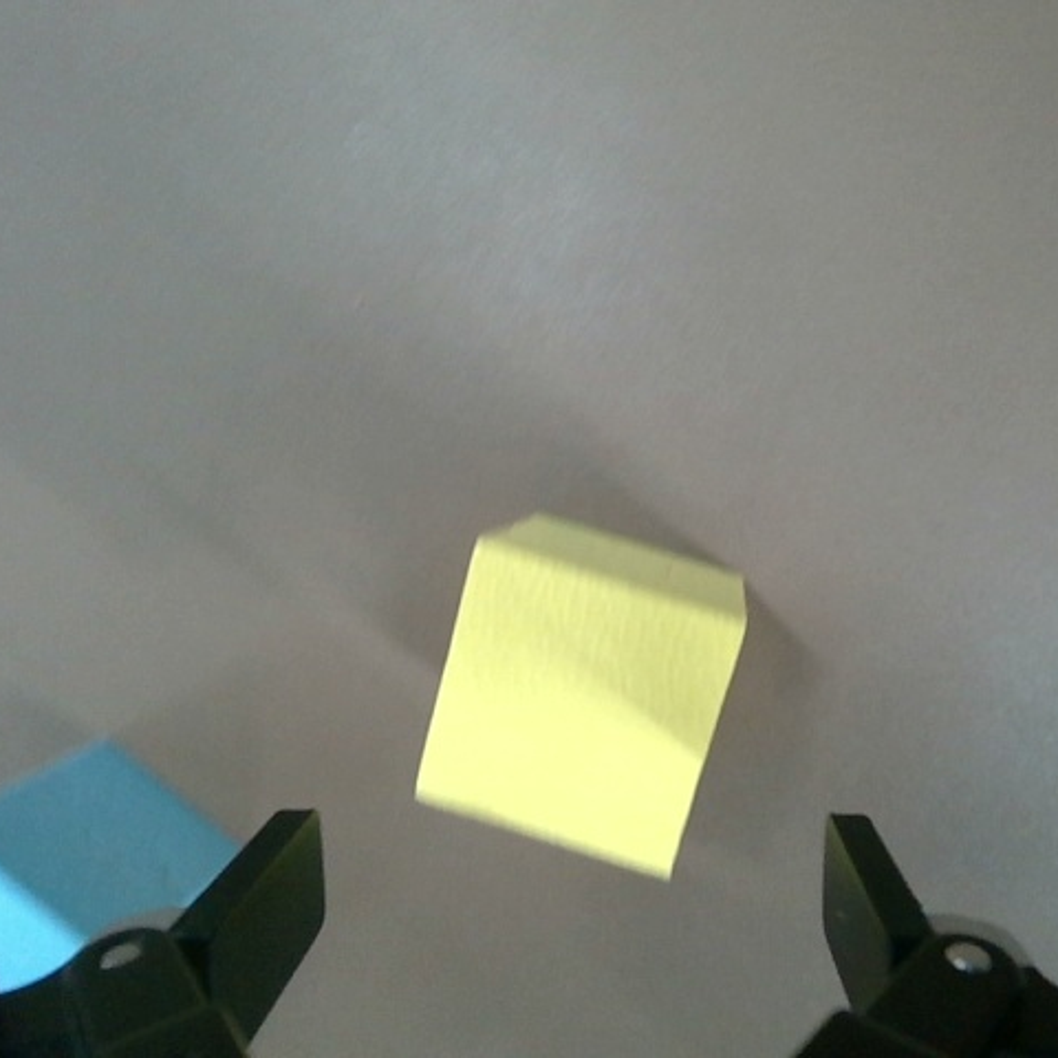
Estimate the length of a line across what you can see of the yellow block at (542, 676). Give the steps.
True size ~ 5.9 cm
Endpoints: (451, 648), (712, 729)
Apparent size = sqrt((712 - 451)**2 + (729 - 648)**2) = 273 px
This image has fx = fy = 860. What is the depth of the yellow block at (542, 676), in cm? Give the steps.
Depth = focal length * true size / apparent size = 860 * 5.9 / 273 = 18.6 cm
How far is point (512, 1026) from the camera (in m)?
0.266
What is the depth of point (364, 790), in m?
0.262
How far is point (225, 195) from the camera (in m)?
0.244
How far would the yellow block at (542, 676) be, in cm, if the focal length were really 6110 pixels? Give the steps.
Depth = focal length * true size / apparent size = 6110 * 5.9 / 273 = 132.0 cm
